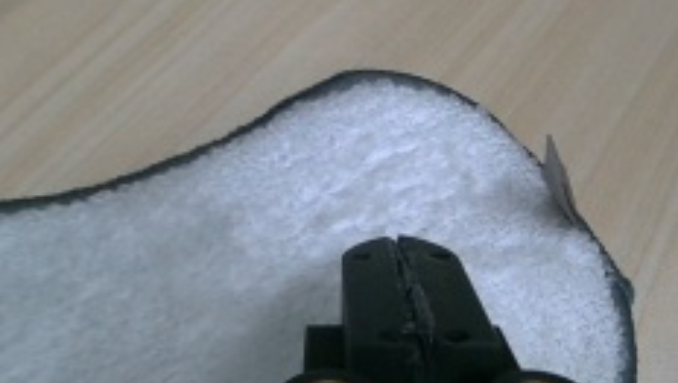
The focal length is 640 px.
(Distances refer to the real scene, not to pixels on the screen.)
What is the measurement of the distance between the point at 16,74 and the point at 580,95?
0.145m

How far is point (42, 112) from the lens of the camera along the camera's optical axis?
14.9 centimetres

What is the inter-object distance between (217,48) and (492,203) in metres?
0.079

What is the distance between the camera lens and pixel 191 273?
0.130 meters

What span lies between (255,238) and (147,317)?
27 millimetres

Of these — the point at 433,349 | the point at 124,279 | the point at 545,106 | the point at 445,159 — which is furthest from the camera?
the point at 545,106

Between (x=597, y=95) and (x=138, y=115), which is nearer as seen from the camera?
(x=138, y=115)

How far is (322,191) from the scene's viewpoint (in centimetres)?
14.1

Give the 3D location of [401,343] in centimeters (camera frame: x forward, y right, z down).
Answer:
(7.8, 0.8, 1.9)

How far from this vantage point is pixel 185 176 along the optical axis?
0.459 ft

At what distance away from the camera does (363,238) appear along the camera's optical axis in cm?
13.3

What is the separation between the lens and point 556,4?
0.194m

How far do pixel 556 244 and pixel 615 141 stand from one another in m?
0.047

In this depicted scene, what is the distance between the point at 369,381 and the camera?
0.236 ft

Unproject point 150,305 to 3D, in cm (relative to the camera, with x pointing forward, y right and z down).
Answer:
(12.6, -3.8, 2.3)

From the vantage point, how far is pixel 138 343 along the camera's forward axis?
0.400ft

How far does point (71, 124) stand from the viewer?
0.487 ft

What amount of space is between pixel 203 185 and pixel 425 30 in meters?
0.080

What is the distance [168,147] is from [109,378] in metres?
0.055

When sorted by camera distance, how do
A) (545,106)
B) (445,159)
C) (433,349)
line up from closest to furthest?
(433,349) < (445,159) < (545,106)

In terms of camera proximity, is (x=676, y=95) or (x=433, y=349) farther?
(x=676, y=95)

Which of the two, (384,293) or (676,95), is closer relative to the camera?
(384,293)

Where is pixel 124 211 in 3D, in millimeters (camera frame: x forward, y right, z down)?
(134, -45, 4)
